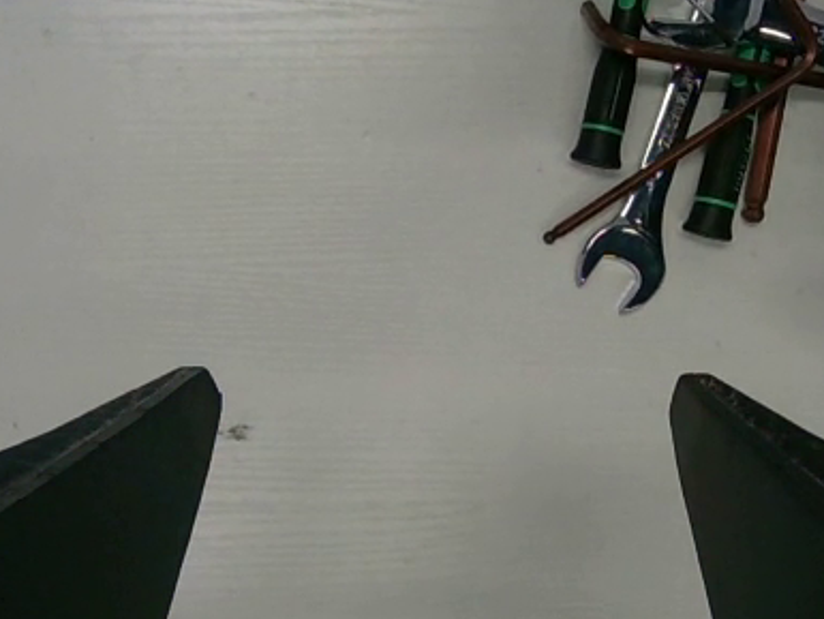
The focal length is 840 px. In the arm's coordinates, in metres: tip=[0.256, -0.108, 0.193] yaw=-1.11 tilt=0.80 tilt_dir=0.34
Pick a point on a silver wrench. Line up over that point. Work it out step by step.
Silver wrench: pixel (634, 238)
Where the gripper would land: (407, 294)
Offset right in the image ≈ 0.088 m
Offset up in the image ≈ 0.022 m
Image right, in the arm's axes = (cos(yaw), sin(yaw)) = (cos(-1.11), sin(-1.11)) = (0.445, -0.896)
Image up, in the arm's axes = (-sin(yaw), cos(yaw)) = (0.896, 0.445)
Move = offset right * image right + offset up * image up = 0.088 * (0.445, -0.896) + 0.022 * (0.896, 0.445) = (0.059, -0.069) m
Target = tip + move = (0.256, -0.108) + (0.059, -0.069) = (0.315, -0.177) m
Length of the move = sqrt(0.059^2 + (-0.069)^2) = 0.091 m
Lined up before the move (within 0.02 m)? 0.091 >= 0.02, so no
